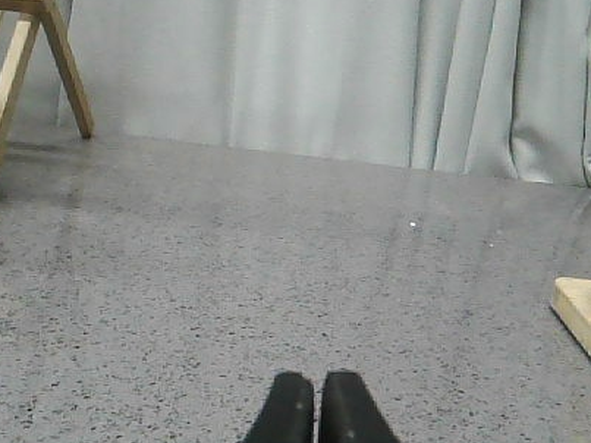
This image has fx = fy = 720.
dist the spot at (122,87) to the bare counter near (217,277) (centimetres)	39
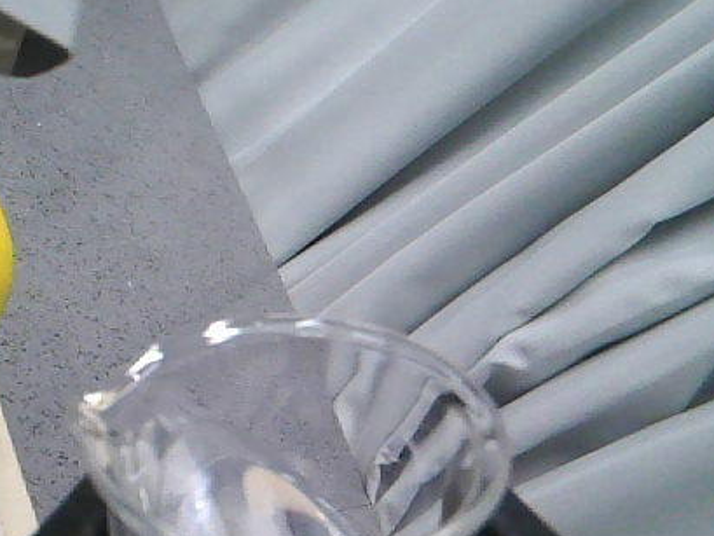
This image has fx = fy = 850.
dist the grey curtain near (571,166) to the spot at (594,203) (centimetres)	3
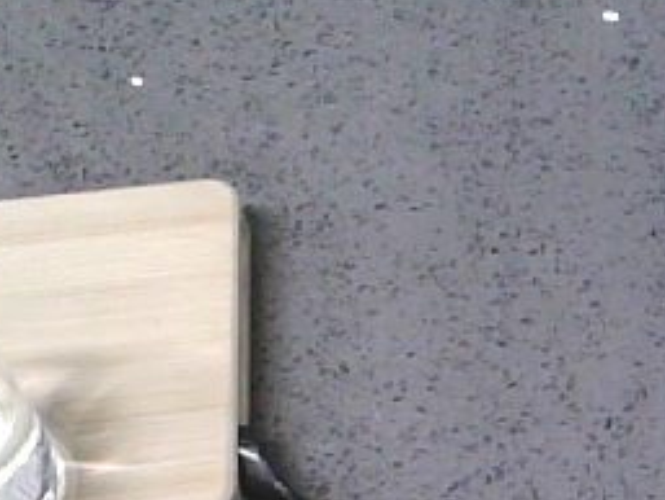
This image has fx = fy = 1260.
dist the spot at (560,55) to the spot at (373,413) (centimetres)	15
